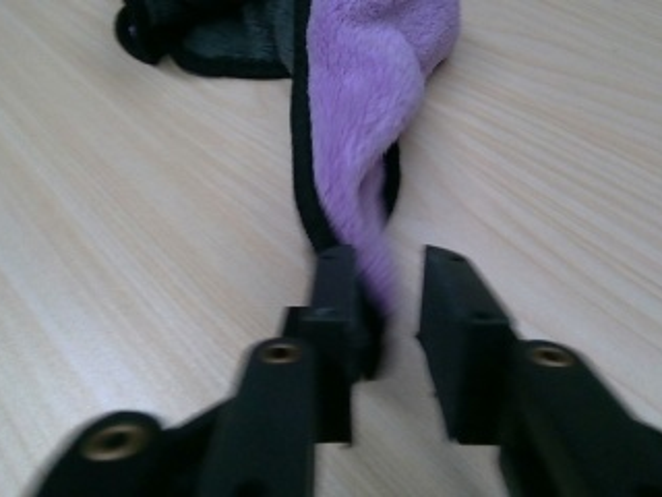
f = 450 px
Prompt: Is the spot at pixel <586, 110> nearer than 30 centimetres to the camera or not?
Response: yes

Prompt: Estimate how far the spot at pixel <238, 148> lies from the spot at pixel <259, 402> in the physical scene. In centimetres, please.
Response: about 16.3 centimetres

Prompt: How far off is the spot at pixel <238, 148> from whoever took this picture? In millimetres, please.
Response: about 206 millimetres

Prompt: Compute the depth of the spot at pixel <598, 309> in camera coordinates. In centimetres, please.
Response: about 15.8 centimetres

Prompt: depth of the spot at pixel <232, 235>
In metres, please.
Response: about 0.182 metres

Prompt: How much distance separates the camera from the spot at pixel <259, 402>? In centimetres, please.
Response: about 6.1 centimetres

